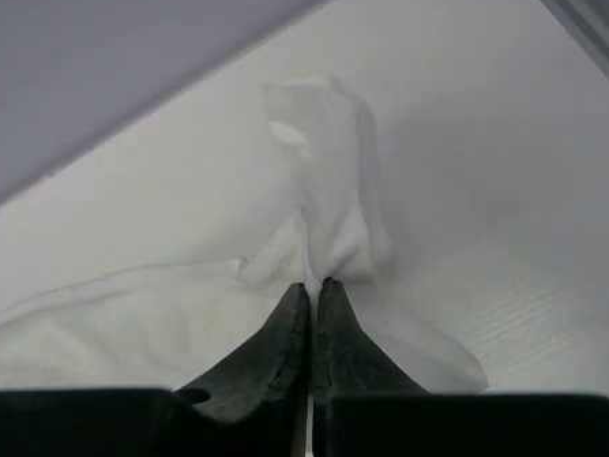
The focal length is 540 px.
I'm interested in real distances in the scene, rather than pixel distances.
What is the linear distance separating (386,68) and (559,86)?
144 millimetres

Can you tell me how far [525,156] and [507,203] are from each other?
42 millimetres

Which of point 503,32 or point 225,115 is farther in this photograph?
point 225,115

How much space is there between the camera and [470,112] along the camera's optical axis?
0.435m

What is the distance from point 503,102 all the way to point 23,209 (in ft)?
1.530

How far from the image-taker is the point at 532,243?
39.3 cm

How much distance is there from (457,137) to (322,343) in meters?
0.366

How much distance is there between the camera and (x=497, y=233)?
402 millimetres

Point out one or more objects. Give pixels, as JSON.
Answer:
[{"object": "white t-shirt", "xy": [327, 195]}]

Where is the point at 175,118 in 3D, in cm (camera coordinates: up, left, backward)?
(10.6, 12.4, -52.5)

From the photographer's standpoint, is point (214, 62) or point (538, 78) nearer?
point (538, 78)

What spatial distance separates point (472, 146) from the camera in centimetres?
42.7

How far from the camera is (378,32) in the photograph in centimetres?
48.2

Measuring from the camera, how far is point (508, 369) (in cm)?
37.5

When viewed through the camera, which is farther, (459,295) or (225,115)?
(225,115)

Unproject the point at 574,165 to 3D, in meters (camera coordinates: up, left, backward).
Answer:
(0.048, -0.206, -0.398)

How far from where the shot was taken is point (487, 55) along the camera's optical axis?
44.4 cm

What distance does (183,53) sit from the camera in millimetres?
529
